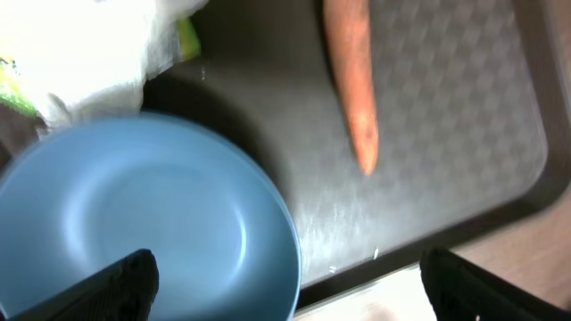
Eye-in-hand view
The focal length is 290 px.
Would a rule saying the gripper must be to the right of the carrot seen at (x=355, y=88), in the camera's view, be satisfied?
(A) no
(B) yes
A
If the robot kept only the right half of the image, would the part of the black tray seen at (x=473, y=173) still be visible?
(A) yes
(B) no
A
